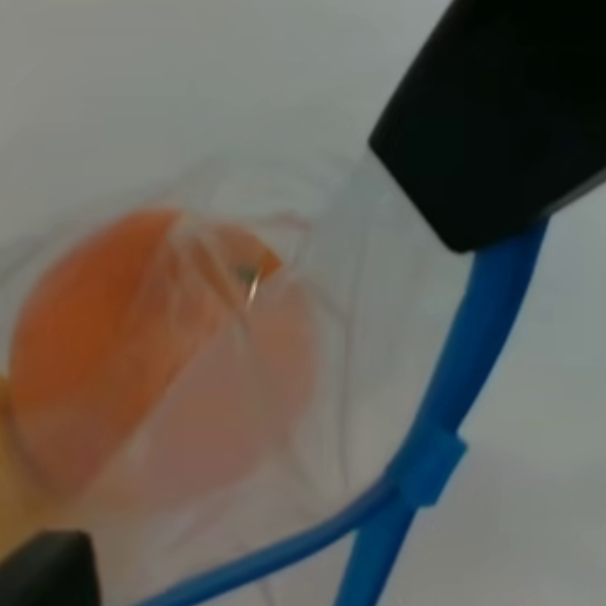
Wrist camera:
For a 7 centimeters opening, is the orange at (166,353) narrow enough?
Answer:
Nope.
What depth does the camera see the orange at (166,353) at?
Answer:
35.9 centimeters.
